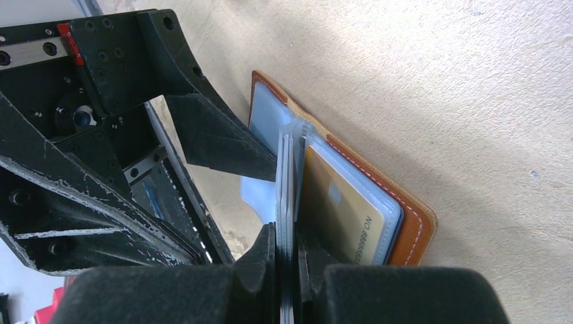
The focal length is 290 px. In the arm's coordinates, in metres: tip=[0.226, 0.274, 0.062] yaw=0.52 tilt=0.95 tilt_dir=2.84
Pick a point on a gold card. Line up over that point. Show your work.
Gold card: at (342, 219)
Spot straight below the gripper: (343, 197)
Error right in the picture ≈ 0.029 m
Error up in the picture ≈ 0.006 m (measured in the arm's xy plane; from this camera angle, the point appears below the landing spot)
Picture right, in the arm's axes = (cos(yaw), sin(yaw)) = (cos(0.52), sin(0.52)) = (0.868, 0.497)
Picture up, in the arm's axes = (-sin(yaw), cos(yaw)) = (-0.497, 0.868)
Move = error right * picture right + error up * picture up = 0.029 * (0.868, 0.497) + 0.006 * (-0.497, 0.868) = (0.022, 0.020) m
Goal = tip + move = (0.226, 0.274) + (0.022, 0.020) = (0.248, 0.294) m
Length of the move = sqrt(0.022^2 + 0.020^2) = 0.030 m
Lined up already (within 0.02 m)? 0.030 >= 0.02, so no
